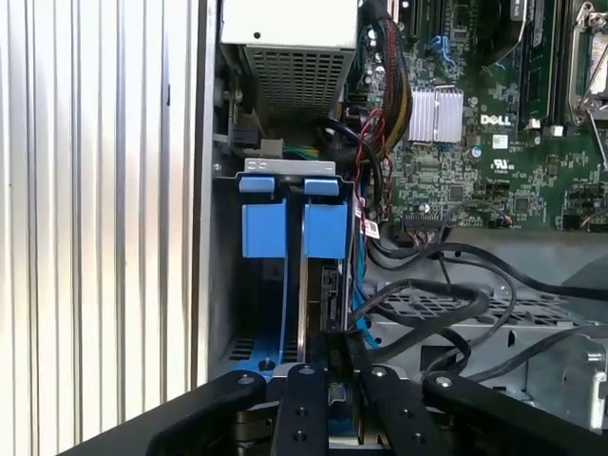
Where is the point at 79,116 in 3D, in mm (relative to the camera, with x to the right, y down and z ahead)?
(-199, -103, 330)

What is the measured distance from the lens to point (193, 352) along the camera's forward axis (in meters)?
0.176

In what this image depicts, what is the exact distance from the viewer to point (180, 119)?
1.100 ft

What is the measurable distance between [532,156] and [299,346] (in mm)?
269

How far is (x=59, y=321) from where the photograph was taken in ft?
1.104

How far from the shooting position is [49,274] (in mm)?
335

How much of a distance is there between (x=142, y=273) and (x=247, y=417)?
0.272m

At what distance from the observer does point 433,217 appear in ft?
1.059

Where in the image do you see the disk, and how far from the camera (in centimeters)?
(263, 229), 18.5 centimeters

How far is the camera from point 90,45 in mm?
328

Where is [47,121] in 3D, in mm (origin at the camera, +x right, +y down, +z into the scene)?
(-227, -99, 329)

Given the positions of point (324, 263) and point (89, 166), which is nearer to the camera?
point (324, 263)

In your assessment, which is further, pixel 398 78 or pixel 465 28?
pixel 465 28

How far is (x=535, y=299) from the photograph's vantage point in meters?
0.323

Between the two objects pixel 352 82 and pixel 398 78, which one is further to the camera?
pixel 352 82

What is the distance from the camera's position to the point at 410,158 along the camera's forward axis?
32.0cm

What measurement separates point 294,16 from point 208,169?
3.16 inches

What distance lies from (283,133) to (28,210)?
0.237 metres
